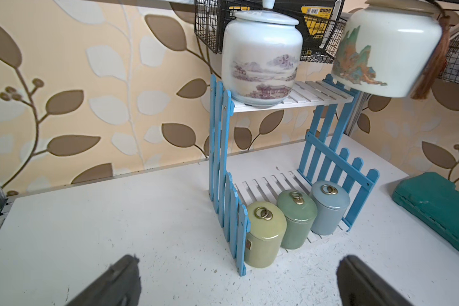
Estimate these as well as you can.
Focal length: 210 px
Query: displacement to the brown tassel, fingertip origin, gripper axes
Measure in inches.
Result: 10.5 inches to the right, then 2.3 inches up, then 9.3 inches forward
